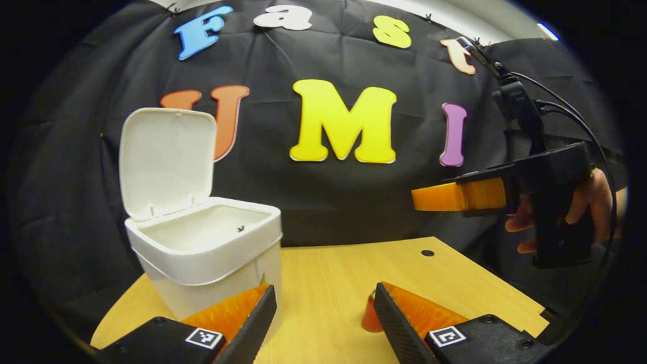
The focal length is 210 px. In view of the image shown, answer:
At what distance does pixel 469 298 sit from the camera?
38.2 cm

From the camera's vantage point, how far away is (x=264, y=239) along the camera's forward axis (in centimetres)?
26.2

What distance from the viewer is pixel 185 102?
53.8 cm

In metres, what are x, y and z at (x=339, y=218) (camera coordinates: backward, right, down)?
(-0.698, 0.055, 0.143)

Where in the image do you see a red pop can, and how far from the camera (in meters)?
(370, 317), 0.306 meters

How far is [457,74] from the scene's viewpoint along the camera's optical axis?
2.282ft

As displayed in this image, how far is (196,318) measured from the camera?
0.07 meters

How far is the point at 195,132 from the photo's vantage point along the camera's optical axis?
31.7cm

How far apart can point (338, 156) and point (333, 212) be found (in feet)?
0.69

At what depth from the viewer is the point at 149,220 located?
0.24 meters

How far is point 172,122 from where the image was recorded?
0.852ft

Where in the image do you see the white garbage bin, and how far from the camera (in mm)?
(200, 259), 165 mm

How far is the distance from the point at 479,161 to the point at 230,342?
1.05 metres

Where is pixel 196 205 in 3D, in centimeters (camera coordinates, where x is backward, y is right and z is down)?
(-35.4, -25.3, 4.6)

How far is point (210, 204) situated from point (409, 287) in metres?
0.55

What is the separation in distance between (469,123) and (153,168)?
1.07m

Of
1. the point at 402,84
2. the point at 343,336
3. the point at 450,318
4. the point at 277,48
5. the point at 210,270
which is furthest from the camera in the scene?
the point at 402,84

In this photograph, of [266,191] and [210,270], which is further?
[266,191]
